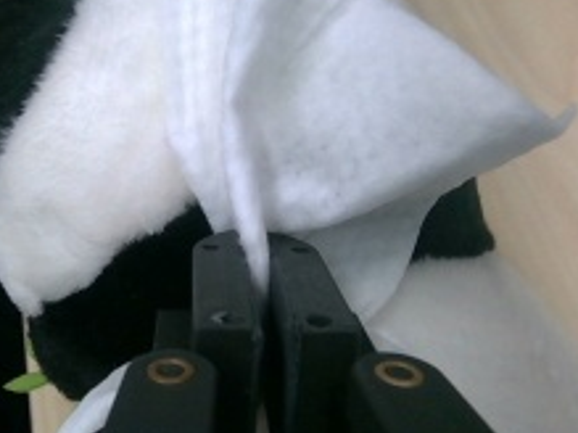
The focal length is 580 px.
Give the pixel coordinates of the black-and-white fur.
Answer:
(83, 183)

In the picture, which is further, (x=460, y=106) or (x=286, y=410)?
(x=460, y=106)

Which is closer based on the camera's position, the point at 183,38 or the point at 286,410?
the point at 286,410

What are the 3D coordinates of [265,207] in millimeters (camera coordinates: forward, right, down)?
(121, -5, -2)

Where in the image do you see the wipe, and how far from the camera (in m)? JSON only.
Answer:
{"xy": [347, 104], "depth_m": 0.118}

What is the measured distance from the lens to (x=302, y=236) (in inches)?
5.17

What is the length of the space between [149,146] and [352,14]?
1.94 inches

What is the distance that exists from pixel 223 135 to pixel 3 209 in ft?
0.233

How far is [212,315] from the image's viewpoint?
7.8 centimetres

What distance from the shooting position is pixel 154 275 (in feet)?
0.440

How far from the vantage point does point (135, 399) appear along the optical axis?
6.2 cm

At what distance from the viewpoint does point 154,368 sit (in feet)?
0.223

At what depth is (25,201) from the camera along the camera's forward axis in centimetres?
14.2

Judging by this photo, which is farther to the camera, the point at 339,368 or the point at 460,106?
the point at 460,106

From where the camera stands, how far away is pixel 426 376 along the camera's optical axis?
0.233ft

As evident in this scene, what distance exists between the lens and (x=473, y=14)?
26.6cm

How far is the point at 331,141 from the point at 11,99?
87 millimetres

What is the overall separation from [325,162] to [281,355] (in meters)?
0.049

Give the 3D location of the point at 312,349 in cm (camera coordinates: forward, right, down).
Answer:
(7.5, 0.3, 1.7)
